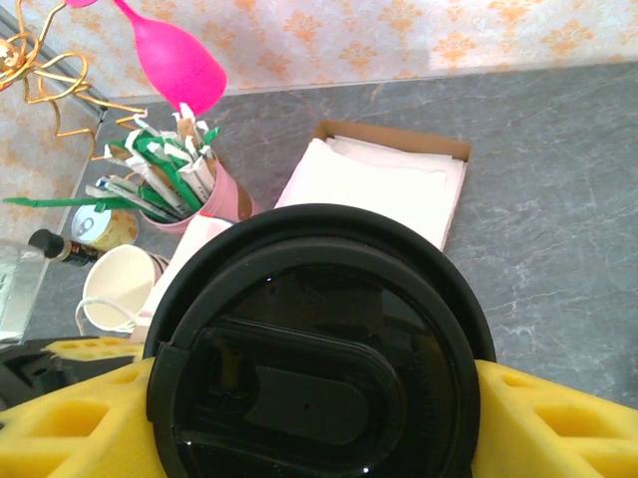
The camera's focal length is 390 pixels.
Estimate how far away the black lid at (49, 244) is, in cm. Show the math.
Real size ~ 4.5 cm
Endpoints: (34, 232), (60, 252)
Apparent size = sqrt((60 - 34)**2 + (252 - 232)**2) = 33 px
Depth = focal length * real size / apparent size = 390 * 4.5 / 33 = 53.2 cm
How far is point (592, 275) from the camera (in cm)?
44.2
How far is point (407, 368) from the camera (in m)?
0.081
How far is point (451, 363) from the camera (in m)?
0.081
